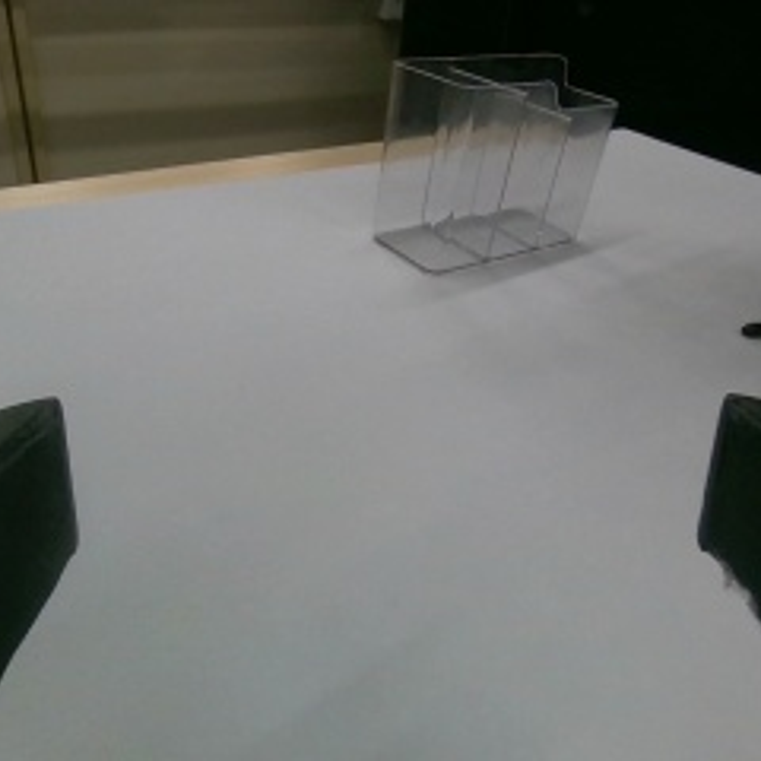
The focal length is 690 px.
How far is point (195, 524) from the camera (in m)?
0.221
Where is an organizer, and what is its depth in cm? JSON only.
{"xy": [496, 134], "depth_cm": 34.8}
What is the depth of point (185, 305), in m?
0.334
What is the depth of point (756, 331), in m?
0.350
